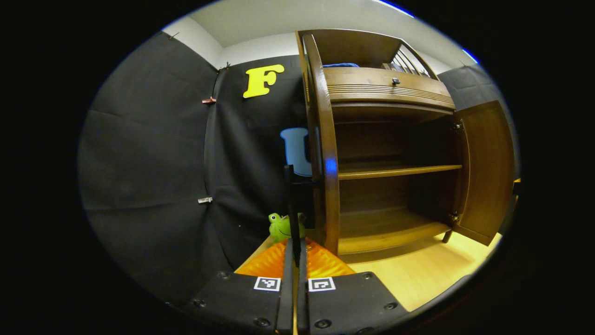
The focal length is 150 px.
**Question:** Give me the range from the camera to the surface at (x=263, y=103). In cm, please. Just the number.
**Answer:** 85.4

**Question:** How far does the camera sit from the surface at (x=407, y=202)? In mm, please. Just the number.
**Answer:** 666

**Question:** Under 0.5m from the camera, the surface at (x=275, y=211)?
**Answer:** No.

